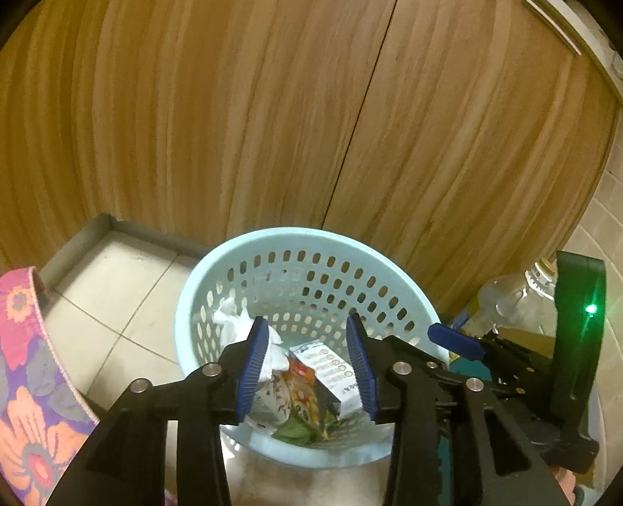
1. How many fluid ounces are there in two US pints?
There are 32 US fluid ounces in two US pints.
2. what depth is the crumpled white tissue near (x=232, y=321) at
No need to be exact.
The scene depth at the crumpled white tissue near (x=232, y=321) is 10 inches.
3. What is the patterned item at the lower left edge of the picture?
It is a piece of fabric with a colourful floral pattern.
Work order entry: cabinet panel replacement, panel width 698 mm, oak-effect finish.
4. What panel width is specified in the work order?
698 mm
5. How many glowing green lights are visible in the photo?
There is one glowing green light.
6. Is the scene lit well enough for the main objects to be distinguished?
Yes, the scene is lit well enough for the main objects to be clearly distinguished.
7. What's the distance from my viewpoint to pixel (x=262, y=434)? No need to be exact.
In this image, the depth of pixel (x=262, y=434) is roughly 5 inches.
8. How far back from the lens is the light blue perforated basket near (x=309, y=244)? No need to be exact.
The distance between the camera and the light blue perforated basket near (x=309, y=244) comes out to 13 inches.
